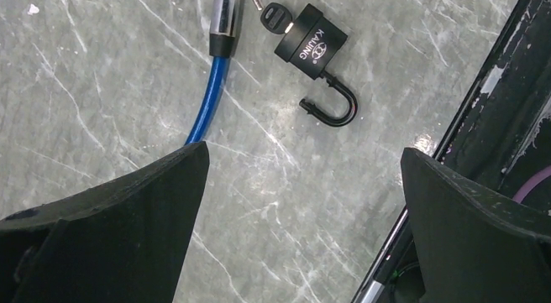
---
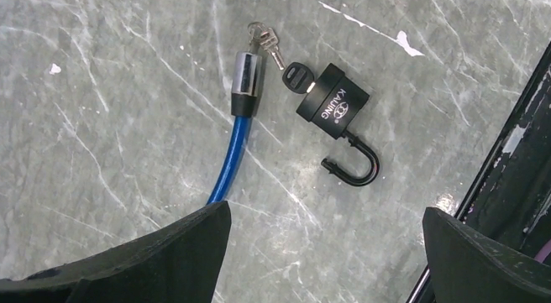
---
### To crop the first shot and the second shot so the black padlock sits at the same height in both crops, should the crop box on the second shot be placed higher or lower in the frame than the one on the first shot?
Lower.

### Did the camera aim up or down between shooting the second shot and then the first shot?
Down.

